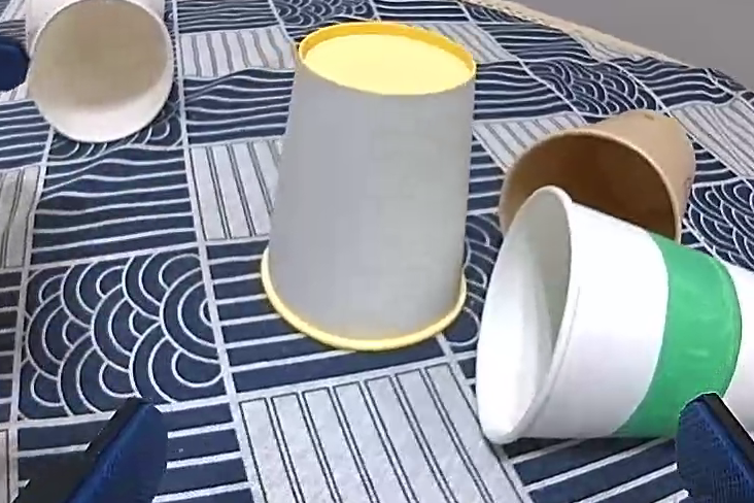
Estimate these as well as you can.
Which side edge of the image does the brown cup near (629,166) fail to be nearer to than the yellow-rimmed cup near (361,268), right or left?
Options: right | left
left
In the image, which direction should the yellow-rimmed cup near (361,268) be nudged to increase its distance from the brown cup near (629,166), left or right?
Options: right | left
left
